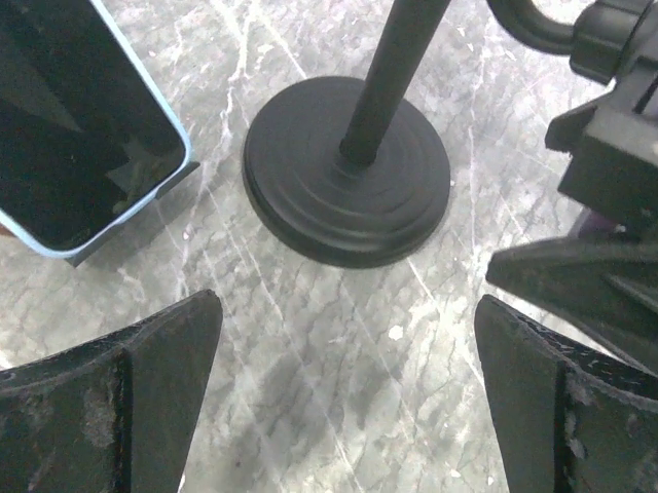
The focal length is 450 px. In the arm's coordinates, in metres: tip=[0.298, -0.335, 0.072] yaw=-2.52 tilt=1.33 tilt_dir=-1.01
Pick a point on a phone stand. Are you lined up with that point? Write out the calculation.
Phone stand: at (349, 187)
Going straight down, the gripper lands at: (316, 343)
Gap right in the image ≈ 0.009 m
Gap up in the image ≈ 0.075 m
Image right, in the arm's axes = (cos(yaw), sin(yaw)) = (cos(-2.52), sin(-2.52)) = (-0.813, -0.582)
Image up, in the arm's axes = (-sin(yaw), cos(yaw)) = (0.582, -0.813)
Move = gap right × image right + gap up × image up = 0.009 × (-0.813, -0.582) + 0.075 × (0.582, -0.813) = (0.036, -0.066) m
Goal = tip + move = (0.298, -0.335) + (0.036, -0.066) = (0.334, -0.401) m
Distance to move = √(0.036² + (-0.066)²) = 0.075 m
Lined up (within 0.02 m)? 0.075 ≥ 0.02, so no
